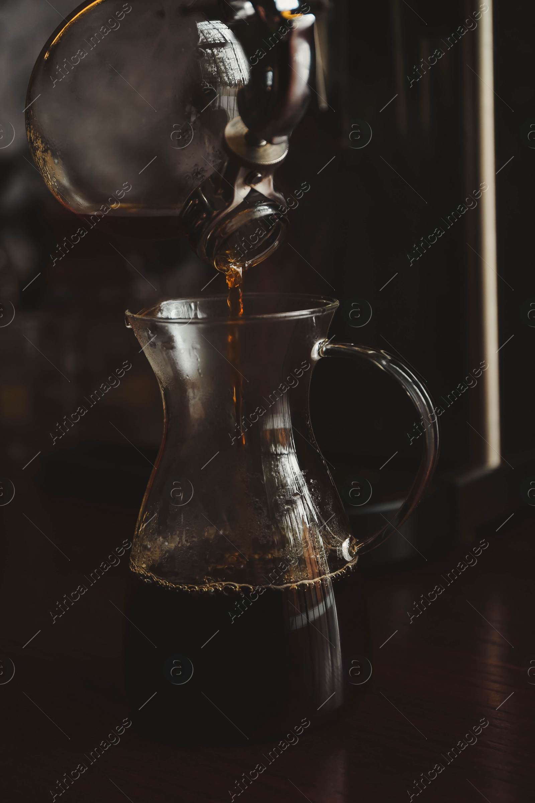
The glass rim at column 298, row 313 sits 39 cm from the camera.
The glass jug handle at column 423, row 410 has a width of 5 cm.
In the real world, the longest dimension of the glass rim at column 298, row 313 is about 7 cm.
